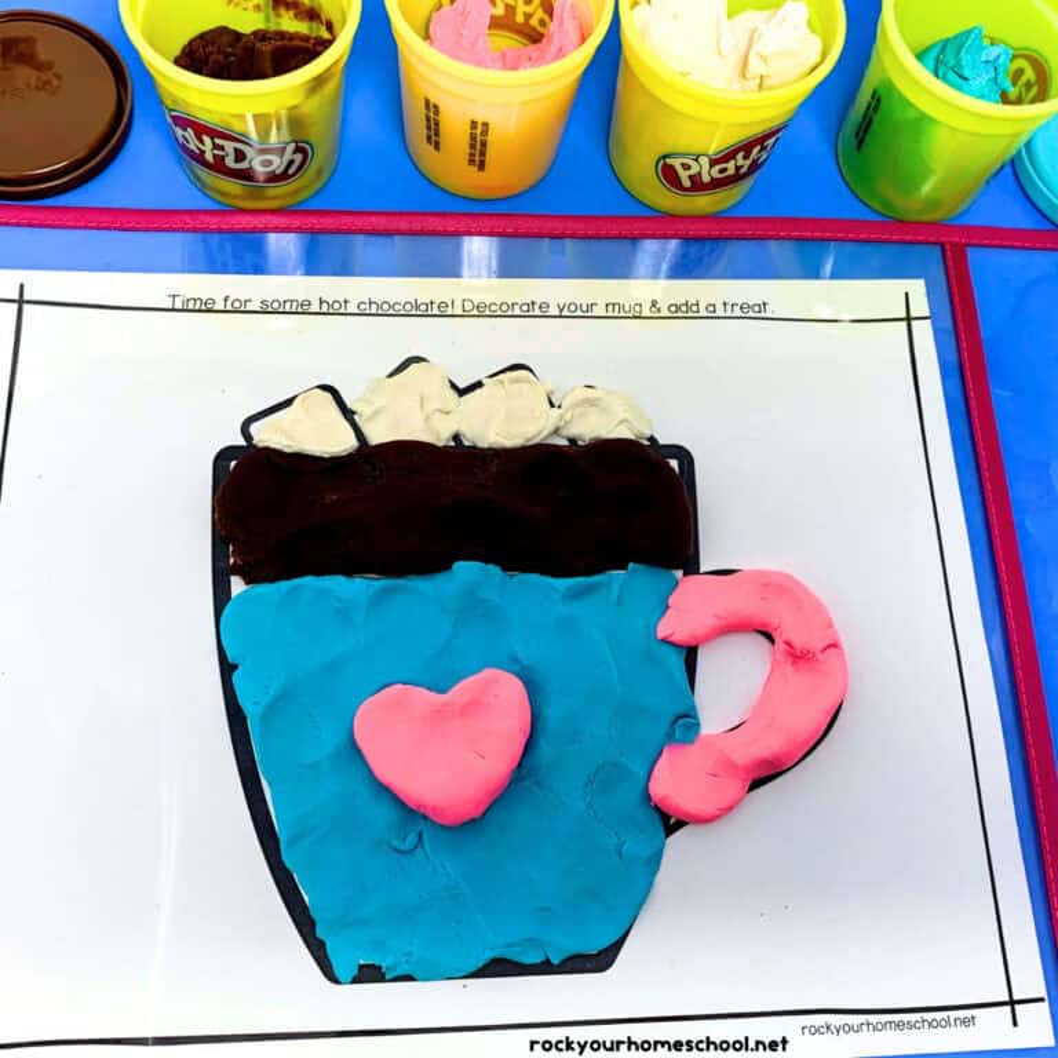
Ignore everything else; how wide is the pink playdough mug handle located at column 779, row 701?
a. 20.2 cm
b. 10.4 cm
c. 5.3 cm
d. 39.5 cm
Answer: c
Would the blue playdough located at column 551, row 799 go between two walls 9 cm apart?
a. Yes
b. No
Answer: b
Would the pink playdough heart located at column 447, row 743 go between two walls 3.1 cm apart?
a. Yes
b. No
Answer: b
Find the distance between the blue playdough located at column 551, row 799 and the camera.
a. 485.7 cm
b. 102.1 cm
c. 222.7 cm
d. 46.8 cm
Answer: d
